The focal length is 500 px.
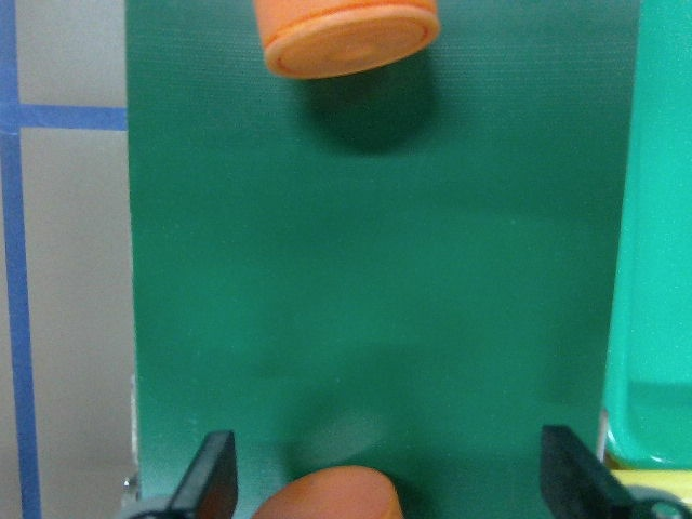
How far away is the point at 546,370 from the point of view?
0.16 m

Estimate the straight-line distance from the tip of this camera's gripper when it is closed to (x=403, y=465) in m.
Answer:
0.01

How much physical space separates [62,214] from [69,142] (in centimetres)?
3.3

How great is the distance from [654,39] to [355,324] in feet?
0.57

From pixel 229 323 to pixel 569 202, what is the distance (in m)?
0.11

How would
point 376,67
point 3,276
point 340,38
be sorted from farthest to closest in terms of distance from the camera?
point 3,276 > point 376,67 > point 340,38

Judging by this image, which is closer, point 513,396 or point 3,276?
point 513,396

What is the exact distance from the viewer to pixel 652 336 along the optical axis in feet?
0.73

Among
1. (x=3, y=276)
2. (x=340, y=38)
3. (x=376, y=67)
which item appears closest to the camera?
(x=340, y=38)

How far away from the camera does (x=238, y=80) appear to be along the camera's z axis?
0.494 ft

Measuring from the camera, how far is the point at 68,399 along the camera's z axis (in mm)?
243

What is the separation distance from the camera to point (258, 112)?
0.498 feet

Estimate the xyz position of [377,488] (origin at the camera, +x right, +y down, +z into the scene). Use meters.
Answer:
(0.008, 0.073, 0.158)

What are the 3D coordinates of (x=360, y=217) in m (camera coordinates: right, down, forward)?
(0.003, -0.012, 0.154)

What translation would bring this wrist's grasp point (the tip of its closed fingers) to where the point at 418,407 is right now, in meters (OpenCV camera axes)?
(0.011, -0.011, 0.001)

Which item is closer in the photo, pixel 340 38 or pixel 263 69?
pixel 340 38

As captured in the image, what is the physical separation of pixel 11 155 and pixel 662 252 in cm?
29.5

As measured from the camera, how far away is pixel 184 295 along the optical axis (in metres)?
0.16

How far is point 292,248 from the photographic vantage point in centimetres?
15.7

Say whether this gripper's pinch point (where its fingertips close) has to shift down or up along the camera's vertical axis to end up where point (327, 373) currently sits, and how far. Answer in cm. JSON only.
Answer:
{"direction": "up", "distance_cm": 2.2}

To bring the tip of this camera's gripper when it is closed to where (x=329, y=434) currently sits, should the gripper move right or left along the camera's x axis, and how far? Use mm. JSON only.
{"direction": "left", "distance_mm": 18}

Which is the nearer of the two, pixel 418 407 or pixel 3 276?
pixel 418 407

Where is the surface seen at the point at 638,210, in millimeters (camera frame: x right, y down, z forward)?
(123, -20, 214)

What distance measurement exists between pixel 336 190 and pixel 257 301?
0.142ft

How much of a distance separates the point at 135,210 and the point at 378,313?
0.271ft

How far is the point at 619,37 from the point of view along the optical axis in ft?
0.47

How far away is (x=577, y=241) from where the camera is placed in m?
0.15
